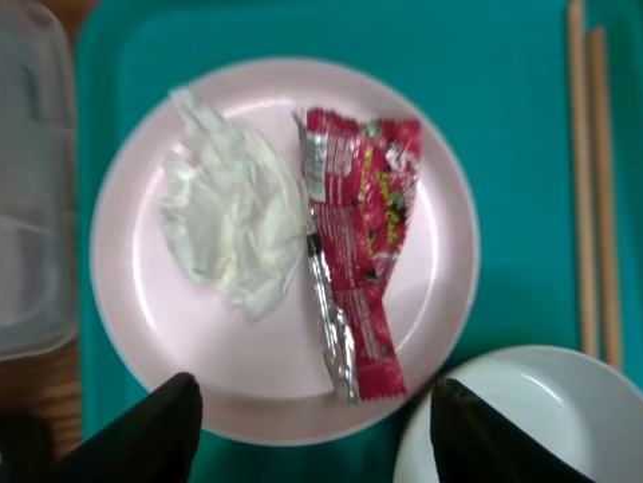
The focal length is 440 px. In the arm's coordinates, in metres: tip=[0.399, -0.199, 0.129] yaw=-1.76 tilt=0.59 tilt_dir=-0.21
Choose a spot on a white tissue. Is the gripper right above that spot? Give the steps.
White tissue: at (232, 209)
Going straight down, the gripper lands at: (312, 342)
Error right in the picture ≈ -0.038 m
Error up in the picture ≈ 0.062 m
Picture right, in the arm's axes = (cos(yaw), sin(yaw)) = (cos(-1.76), sin(-1.76)) = (-0.188, -0.982)
Picture up, in the arm's axes = (-sin(yaw), cos(yaw)) = (0.982, -0.188)
Move = error right * picture right + error up * picture up = -0.038 * (-0.188, -0.982) + 0.062 * (0.982, -0.188) = (0.068, 0.026) m
Goal = tip + move = (0.399, -0.199) + (0.068, 0.026) = (0.467, -0.173) m
Distance to move = sqrt(0.068^2 + 0.026^2) = 0.073 m
Lined up (within 0.02 m)? 0.073 >= 0.02, so no
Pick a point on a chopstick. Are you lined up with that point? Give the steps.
Chopstick: at (599, 69)
Going straight down, the gripper lands at: (312, 342)
Error right in the picture ≈ 0.154 m
Error up in the picture ≈ 0.147 m
Picture right, in the arm's axes = (cos(yaw), sin(yaw)) = (cos(-1.76), sin(-1.76)) = (-0.188, -0.982)
Picture up, in the arm's axes = (-sin(yaw), cos(yaw)) = (0.982, -0.188)
Move = error right * picture right + error up * picture up = 0.154 * (-0.188, -0.982) + 0.147 * (0.982, -0.188) = (0.115, -0.179) m
Goal = tip + move = (0.399, -0.199) + (0.115, -0.179) = (0.514, -0.378) m
Distance to move = sqrt(0.115^2 + (-0.179)^2) = 0.213 m
Lined up (within 0.02 m)? 0.213 >= 0.02, so no
